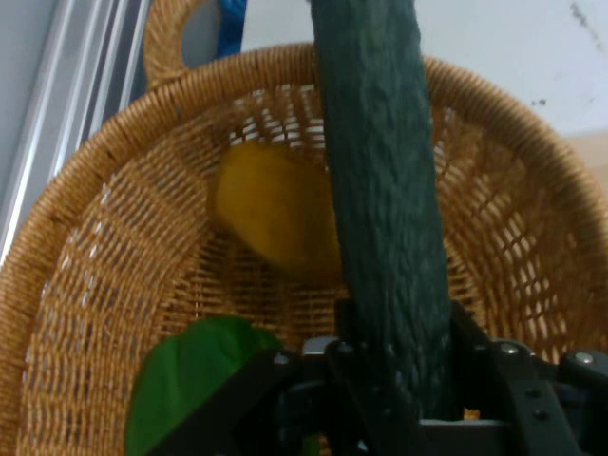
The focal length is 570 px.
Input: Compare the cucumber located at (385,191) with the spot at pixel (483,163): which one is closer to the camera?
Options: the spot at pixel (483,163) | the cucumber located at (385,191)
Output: the cucumber located at (385,191)
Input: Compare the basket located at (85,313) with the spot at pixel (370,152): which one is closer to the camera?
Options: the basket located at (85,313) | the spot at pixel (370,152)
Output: the spot at pixel (370,152)
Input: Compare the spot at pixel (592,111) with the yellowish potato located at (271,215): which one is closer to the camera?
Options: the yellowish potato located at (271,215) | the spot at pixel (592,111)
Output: the yellowish potato located at (271,215)
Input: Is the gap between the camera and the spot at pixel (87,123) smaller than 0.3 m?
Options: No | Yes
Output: No
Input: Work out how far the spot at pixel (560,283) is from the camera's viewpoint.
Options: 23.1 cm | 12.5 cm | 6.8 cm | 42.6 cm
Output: 23.1 cm
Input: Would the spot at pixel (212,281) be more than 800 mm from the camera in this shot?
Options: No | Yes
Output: No
